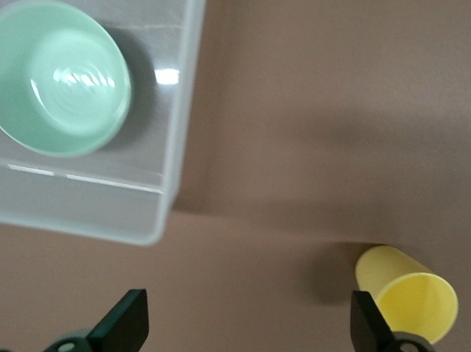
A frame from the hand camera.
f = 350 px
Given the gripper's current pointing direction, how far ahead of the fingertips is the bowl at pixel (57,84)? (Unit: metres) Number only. 0.166
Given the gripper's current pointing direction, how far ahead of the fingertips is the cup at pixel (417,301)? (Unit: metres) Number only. 0.183
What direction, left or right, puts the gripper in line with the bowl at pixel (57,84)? left
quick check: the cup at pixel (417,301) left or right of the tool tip right
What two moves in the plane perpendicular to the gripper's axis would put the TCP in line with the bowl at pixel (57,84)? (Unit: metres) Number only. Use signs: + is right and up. -0.188, 0.138
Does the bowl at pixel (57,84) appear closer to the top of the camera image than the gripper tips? yes
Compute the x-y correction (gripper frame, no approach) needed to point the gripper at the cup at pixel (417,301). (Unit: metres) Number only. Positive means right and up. 0.161, -0.079
